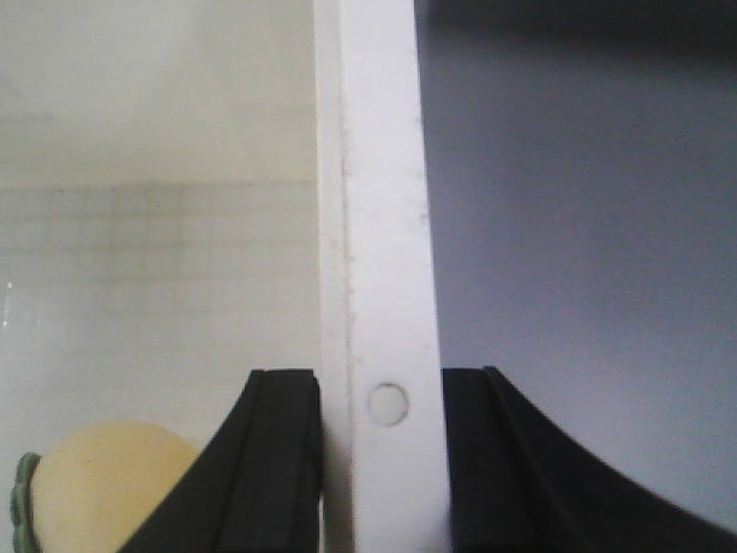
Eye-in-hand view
Is the point at (277,526) set back farther from the camera than the point at (87,341)?
no

How far off is the point at (312,492) from whoever took this picture, in centimeters? Reply in plain English.
Around 9.5 cm.

i need the depth for the point at (373,532)
(in centimeters) Reply in plain English.
Its depth is about 8.9 cm.

Along the viewing direction, how far away is the point at (388,524), in centimeters? Reply in plain English.
The depth is 8.9 cm.

how far away is the point at (388,524) from the point at (87,341)
(in centimeters) Reply in plain English.
Straight line: 50.0 cm.

From the camera, how far is the point at (66,344), in centimeters? Reply in plain English.
That's 53.4 cm.

Say the depth of the point at (143,269). (in centimeters) Reply in plain English.
The point at (143,269) sits about 52.1 cm away.

Not the pixel distance, the real one: how far is the point at (373,532) from the point at (312,492), in centimeters? Reply in plain English.
About 1.2 cm.

